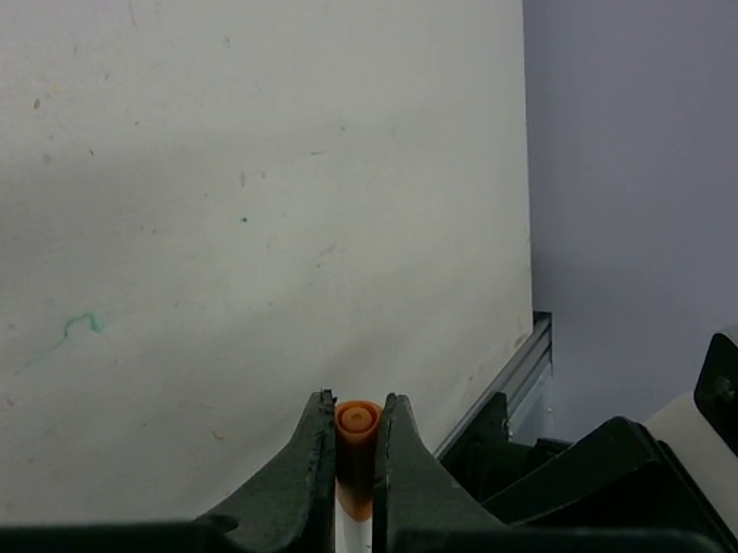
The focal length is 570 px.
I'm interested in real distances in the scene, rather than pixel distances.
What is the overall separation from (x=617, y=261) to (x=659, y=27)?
0.869ft

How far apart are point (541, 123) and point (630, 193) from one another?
0.447 feet

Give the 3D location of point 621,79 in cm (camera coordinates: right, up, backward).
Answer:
(28.4, 22.1, -63.0)

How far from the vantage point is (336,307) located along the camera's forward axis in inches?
14.47

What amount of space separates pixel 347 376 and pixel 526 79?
0.473m

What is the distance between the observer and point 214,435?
287 millimetres

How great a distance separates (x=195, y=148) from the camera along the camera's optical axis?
271 millimetres

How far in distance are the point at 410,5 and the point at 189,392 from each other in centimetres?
31.8

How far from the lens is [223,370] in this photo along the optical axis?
290 millimetres

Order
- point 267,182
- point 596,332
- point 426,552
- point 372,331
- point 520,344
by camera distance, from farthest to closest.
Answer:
point 596,332 → point 520,344 → point 372,331 → point 267,182 → point 426,552

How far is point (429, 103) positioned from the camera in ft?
1.501

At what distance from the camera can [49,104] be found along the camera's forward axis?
0.215 metres

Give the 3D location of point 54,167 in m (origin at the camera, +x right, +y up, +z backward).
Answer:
(-0.115, 0.040, -0.218)

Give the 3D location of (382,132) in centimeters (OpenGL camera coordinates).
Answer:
(1.0, 10.0, -40.3)

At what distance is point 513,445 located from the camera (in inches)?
20.80

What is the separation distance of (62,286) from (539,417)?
2.193 ft

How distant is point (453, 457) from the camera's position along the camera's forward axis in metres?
0.510

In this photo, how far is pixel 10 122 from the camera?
20.5 centimetres

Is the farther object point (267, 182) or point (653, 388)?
point (653, 388)

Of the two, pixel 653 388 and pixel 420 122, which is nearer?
pixel 420 122

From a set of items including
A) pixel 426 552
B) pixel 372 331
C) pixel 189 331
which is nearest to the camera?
pixel 426 552

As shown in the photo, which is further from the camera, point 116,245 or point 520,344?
point 520,344

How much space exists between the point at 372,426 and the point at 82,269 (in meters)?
0.163
